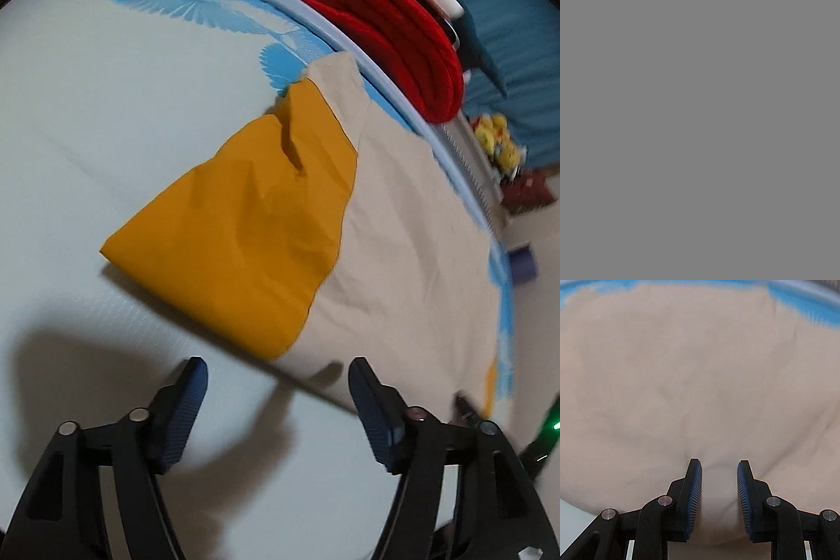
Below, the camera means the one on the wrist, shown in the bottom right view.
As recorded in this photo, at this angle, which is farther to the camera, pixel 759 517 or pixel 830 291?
pixel 830 291

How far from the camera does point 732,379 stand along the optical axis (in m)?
0.155

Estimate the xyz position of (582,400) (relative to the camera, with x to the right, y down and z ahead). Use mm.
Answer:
(-114, -17, 157)

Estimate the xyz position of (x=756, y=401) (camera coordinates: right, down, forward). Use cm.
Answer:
(4.5, -1.5, 14.7)

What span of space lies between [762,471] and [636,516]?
0.290 ft

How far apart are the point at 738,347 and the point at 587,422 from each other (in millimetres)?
156

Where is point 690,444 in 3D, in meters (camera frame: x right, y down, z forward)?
(-0.007, 0.017, 0.133)

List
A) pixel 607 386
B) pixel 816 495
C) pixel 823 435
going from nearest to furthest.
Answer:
pixel 816 495
pixel 823 435
pixel 607 386

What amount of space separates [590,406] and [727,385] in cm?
12.5

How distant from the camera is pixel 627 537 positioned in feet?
0.212

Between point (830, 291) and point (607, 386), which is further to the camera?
point (830, 291)

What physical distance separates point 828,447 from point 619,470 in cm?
17.0

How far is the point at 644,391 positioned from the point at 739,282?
54.1 cm

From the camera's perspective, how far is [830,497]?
0.115 metres

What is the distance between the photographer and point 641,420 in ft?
0.471

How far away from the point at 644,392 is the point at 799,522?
0.143 meters

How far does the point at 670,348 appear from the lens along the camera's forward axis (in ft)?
0.562

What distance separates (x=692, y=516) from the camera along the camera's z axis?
0.250 feet

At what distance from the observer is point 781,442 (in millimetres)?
132

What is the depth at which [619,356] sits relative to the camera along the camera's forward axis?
0.174 m

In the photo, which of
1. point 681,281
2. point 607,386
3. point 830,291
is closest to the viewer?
point 607,386

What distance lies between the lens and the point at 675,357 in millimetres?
167

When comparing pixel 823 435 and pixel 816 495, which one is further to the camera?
pixel 823 435
